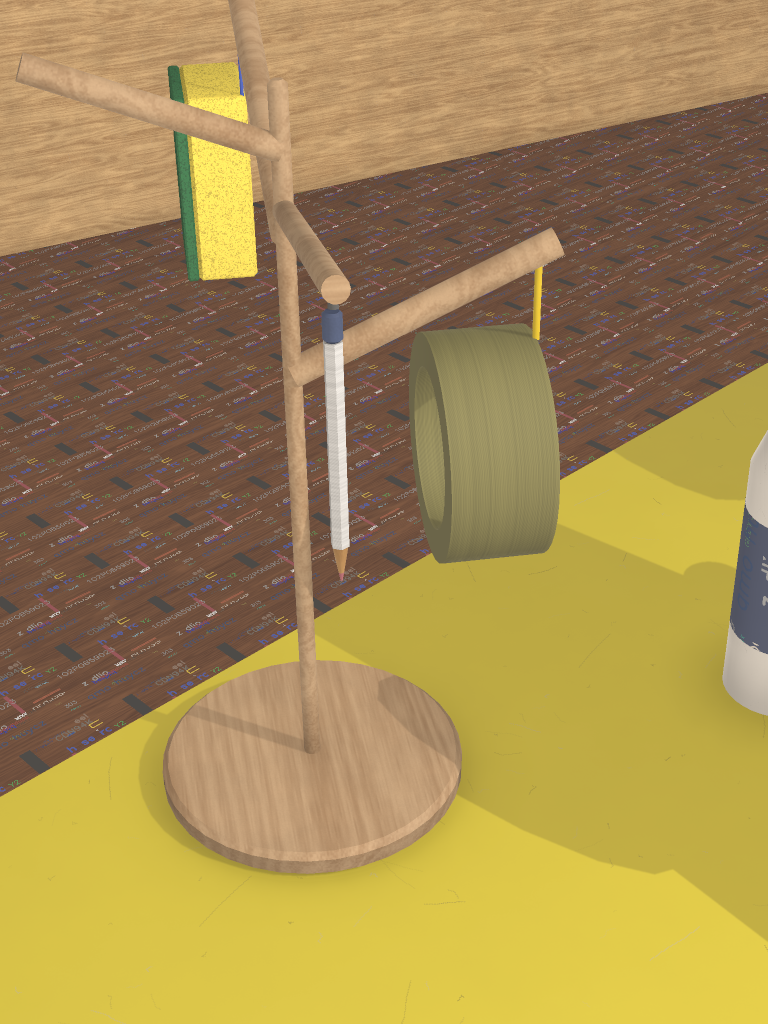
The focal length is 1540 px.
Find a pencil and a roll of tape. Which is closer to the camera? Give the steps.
Pencil: at (336, 434), depth ≈ 52.5 cm
Roll of tape: at (484, 442), depth ≈ 65.9 cm
Comparison: 52.5 < 65.9
Closer: pencil
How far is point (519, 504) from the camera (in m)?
0.670
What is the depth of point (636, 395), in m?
2.867
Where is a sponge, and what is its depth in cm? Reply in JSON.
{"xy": [214, 178], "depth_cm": 80.1}
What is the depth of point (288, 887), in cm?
72.7
